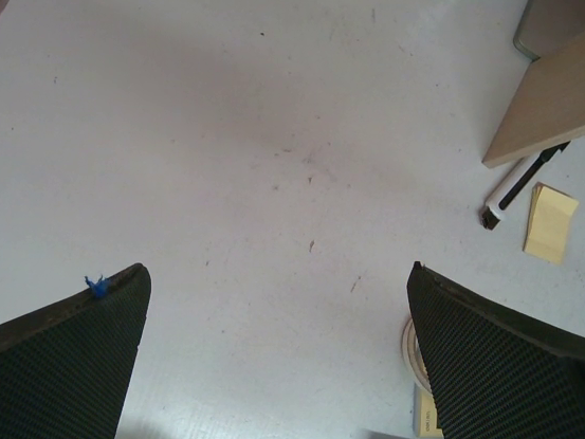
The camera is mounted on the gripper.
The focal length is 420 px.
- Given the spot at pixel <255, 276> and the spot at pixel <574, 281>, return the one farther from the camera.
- the spot at pixel <574, 281>
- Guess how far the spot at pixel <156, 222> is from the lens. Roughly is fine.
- 14 inches
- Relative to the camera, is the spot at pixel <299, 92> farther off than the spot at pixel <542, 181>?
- no
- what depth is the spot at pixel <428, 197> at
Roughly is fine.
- 17 inches
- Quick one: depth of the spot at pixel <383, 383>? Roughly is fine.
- 15 inches
